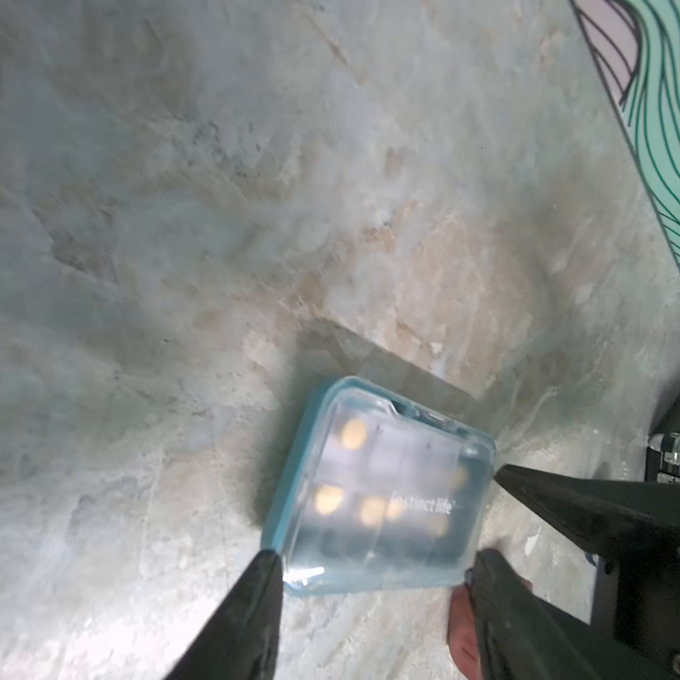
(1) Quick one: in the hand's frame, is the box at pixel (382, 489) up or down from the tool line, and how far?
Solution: down by 3.6 cm
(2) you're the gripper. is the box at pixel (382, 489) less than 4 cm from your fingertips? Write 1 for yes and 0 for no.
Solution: 0
